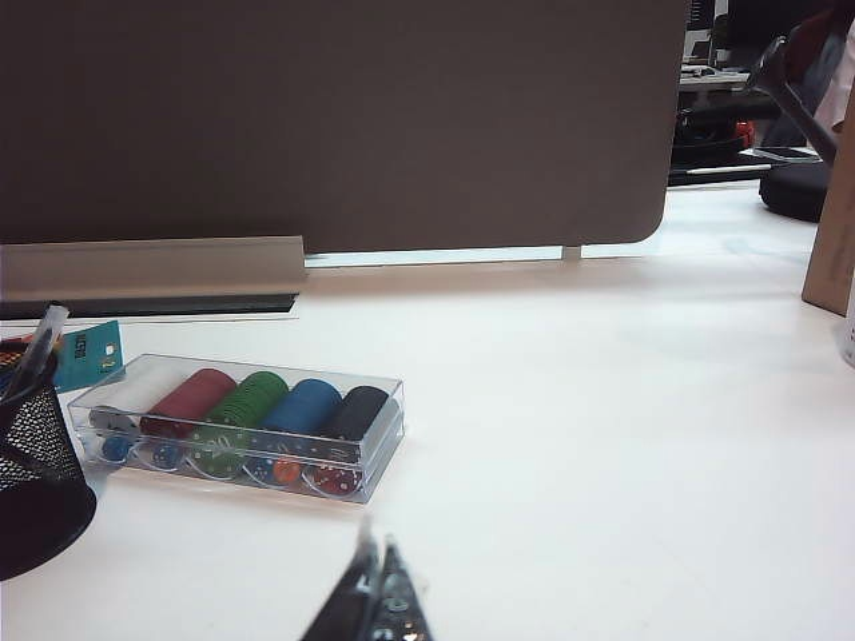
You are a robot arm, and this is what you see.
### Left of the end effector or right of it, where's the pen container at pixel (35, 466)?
left

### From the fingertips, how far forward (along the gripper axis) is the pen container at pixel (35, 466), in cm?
16.3

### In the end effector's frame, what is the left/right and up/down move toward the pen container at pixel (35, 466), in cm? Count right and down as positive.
(-20.2, 14.9)

